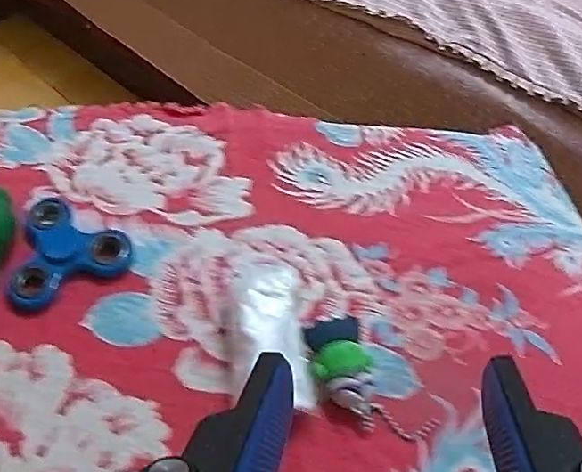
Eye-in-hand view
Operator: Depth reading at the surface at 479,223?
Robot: I'd estimate 13.4 in.
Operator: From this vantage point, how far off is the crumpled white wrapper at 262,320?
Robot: Estimated at 9.4 in.
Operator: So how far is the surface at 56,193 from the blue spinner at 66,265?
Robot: ~2.5 in
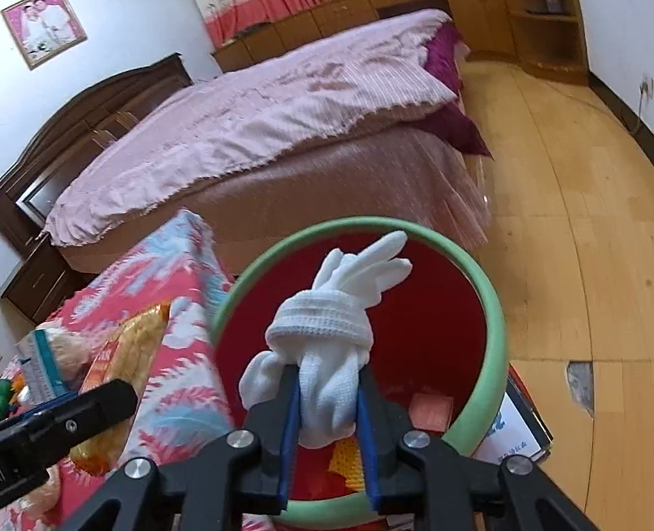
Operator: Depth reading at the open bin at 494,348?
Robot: I'd estimate 6.7 in.
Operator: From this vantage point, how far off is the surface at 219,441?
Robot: Estimated at 2.9 in.
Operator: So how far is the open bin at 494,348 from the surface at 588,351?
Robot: ~25.8 in
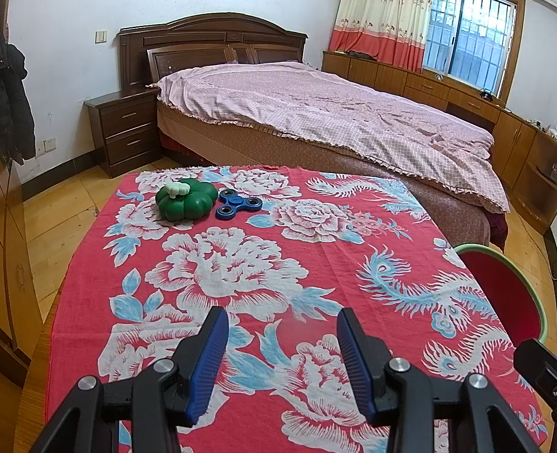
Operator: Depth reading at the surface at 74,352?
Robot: I'd estimate 7.7 in.
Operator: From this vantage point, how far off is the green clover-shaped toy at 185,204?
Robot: Estimated at 14.5 in.
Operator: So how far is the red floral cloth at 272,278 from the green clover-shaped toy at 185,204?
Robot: ~6.5 in
